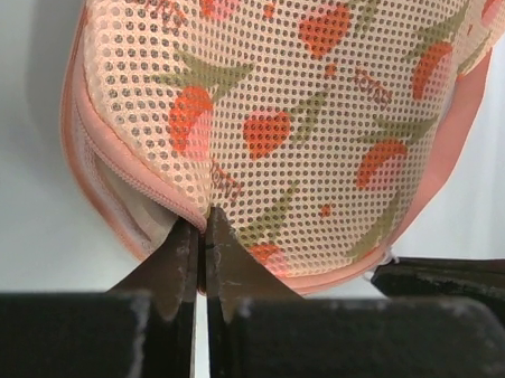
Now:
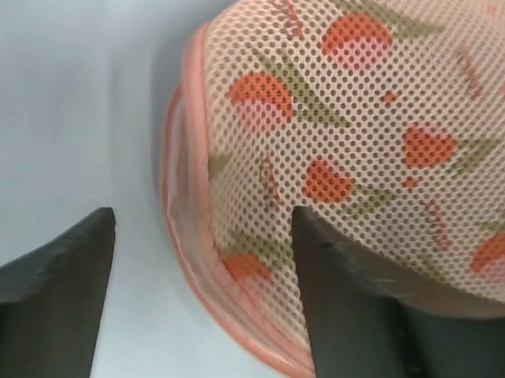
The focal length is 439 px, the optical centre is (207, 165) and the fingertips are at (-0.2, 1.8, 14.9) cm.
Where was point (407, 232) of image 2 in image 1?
[353, 113]
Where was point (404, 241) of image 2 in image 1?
[355, 122]
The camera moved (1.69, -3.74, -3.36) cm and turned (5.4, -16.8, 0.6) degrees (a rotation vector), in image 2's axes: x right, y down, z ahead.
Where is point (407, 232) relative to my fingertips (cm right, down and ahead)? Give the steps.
Match in image 1: (353, 113)
Lens distortion: small
Without the rotation = (353, 113) rotated by (-5.4, 16.8, -0.6) degrees = (514, 147)
Parallax in x = 514 - 407 = 107 px
Pixels from centre = 514 - 207 = 307 px
Depth = (focal length * move right - pixels from centre * move ahead) / parallax = (439 * 1.69 - 307 * (-3.36)) / 107 = (741.91 - (-1031.52)) / 107 = 1773.43 / 107 = 16.6 cm
Right of the camera = (x - centre x) * depth / focal length = (407 - 207) * 16.6 / 439 = 7.6 cm
Down from the camera = (y - centre y) * depth / focal length = (232 - 165) * 16.6 / 439 = 2.5 cm
From the fingertips = (right, down, depth) - fingertips = (7.6, 2.5, 16.6) - (-0.2, 1.8, 14.9) = (7.8, 0.7, 1.7) cm
Is that point where the fingertips would close? no
